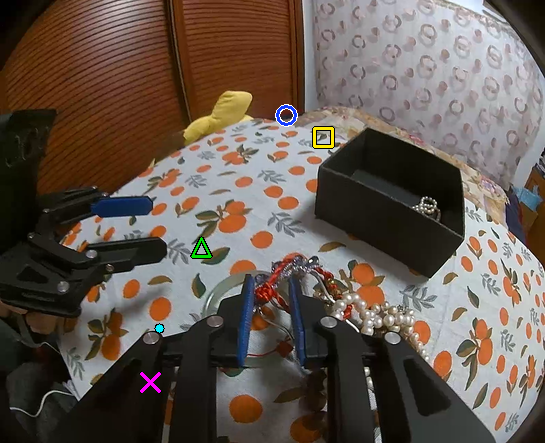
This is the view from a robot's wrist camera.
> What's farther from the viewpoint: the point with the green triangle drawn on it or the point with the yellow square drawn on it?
the point with the yellow square drawn on it
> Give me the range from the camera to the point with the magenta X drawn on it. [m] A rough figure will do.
0.04 meters
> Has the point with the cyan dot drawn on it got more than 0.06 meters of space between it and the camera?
yes
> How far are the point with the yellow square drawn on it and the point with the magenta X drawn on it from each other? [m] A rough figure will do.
0.36 meters
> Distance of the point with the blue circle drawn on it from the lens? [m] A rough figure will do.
1.09 meters
